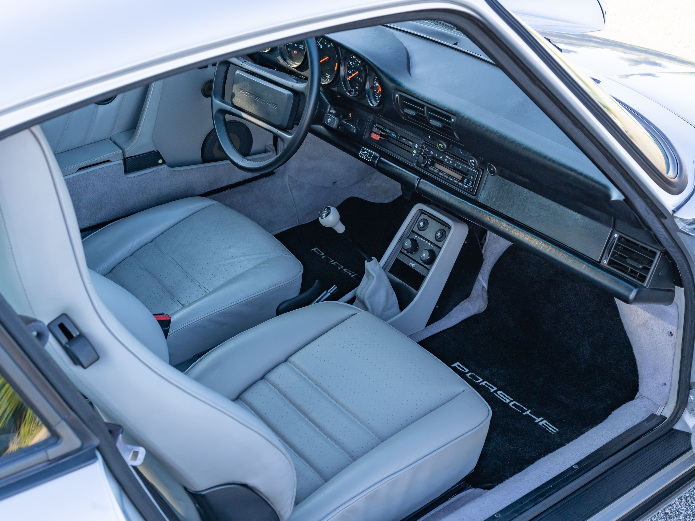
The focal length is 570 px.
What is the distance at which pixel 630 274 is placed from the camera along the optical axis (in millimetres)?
1582

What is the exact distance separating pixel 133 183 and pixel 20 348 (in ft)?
6.35

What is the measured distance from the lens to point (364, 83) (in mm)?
2126

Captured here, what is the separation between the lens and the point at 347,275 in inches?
109

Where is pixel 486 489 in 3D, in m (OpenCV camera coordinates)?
(0.43, 0.70, 1.74)

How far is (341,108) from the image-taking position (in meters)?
2.42

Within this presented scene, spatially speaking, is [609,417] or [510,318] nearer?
[609,417]

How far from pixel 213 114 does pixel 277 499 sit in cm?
182

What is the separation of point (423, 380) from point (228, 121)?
169 centimetres

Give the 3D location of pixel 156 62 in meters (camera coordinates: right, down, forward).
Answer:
(-0.22, -0.23, 0.67)

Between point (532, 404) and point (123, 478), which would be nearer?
point (123, 478)

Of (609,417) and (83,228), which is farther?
(83,228)

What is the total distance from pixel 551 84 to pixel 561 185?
56cm

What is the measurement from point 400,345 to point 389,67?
99 centimetres

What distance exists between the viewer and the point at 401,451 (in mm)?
1331

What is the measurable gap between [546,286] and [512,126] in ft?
3.09

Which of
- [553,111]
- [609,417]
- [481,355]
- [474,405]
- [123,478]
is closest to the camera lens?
[123,478]

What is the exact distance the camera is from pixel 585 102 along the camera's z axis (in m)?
1.07

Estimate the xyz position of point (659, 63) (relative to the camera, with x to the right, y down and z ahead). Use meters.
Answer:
(0.99, -0.62, 1.79)

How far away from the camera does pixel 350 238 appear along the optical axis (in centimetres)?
240

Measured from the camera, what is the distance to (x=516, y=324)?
7.71ft

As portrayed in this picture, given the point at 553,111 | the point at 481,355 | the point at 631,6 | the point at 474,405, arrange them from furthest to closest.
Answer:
the point at 631,6 → the point at 481,355 → the point at 474,405 → the point at 553,111

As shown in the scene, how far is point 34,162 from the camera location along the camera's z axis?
71cm
